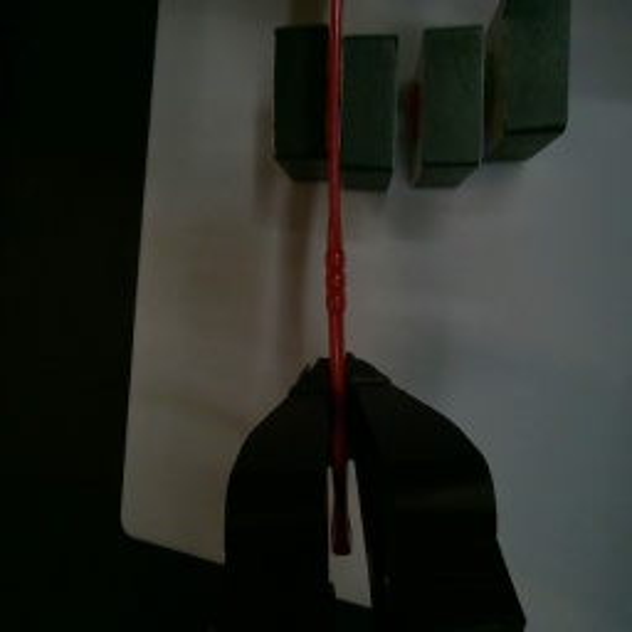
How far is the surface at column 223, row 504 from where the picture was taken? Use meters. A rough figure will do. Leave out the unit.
0.20
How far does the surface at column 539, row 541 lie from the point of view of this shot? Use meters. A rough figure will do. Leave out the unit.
0.17
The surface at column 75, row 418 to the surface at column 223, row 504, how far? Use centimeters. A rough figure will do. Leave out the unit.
9
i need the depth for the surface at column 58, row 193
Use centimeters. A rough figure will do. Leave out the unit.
20
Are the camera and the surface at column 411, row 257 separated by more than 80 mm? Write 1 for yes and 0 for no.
1
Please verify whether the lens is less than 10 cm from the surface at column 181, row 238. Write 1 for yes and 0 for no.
0
